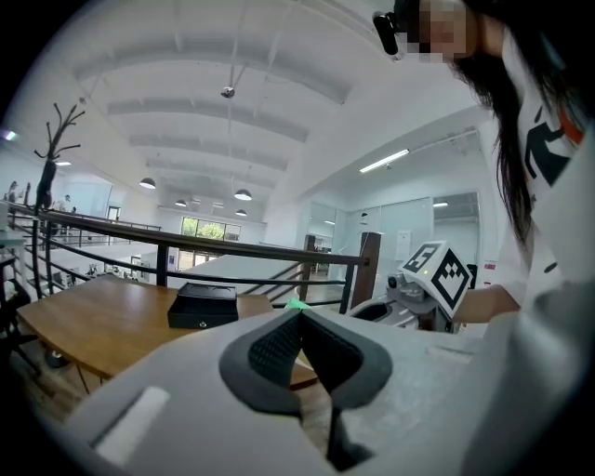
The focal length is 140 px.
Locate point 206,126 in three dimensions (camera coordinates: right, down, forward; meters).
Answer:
(-2.259, -2.756, 2.528)

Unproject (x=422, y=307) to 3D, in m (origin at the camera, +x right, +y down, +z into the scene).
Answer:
(0.144, 0.080, 0.123)

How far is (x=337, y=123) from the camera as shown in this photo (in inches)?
73.02

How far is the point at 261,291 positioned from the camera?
224.3 centimetres

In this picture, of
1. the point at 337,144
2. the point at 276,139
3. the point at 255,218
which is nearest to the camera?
the point at 337,144

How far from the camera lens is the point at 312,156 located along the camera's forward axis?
100.55 inches

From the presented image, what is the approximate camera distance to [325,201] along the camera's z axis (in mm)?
3947

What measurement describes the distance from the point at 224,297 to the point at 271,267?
74.01 inches

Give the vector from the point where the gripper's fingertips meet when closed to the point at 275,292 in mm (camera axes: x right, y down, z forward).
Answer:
(-417, 886, 2245)

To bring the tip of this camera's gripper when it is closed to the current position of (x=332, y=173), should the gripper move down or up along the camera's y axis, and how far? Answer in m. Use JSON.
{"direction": "up", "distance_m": 1.013}

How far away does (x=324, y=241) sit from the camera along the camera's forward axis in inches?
161.81

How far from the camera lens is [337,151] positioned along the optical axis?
183.9 cm

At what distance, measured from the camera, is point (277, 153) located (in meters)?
3.557

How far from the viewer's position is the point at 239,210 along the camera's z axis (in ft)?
16.819

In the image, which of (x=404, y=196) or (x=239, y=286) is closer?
(x=239, y=286)

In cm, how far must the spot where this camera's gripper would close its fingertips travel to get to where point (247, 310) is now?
58.8

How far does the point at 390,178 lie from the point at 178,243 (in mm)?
3878

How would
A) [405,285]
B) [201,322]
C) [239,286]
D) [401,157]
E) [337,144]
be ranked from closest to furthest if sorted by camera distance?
[405,285] → [201,322] → [337,144] → [239,286] → [401,157]

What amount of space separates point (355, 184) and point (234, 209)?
14.552 feet

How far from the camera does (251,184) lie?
4.876 metres

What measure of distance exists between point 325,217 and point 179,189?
6068 mm

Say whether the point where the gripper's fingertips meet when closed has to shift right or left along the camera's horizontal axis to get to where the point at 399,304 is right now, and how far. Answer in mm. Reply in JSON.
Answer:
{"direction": "right", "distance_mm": 123}

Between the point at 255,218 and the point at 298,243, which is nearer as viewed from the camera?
the point at 298,243

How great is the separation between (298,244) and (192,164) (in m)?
4.556

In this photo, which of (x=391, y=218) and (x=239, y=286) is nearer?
(x=239, y=286)

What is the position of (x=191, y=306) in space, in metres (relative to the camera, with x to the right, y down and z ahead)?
(-0.422, 0.266, 0.444)

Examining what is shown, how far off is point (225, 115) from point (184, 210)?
435.6 cm
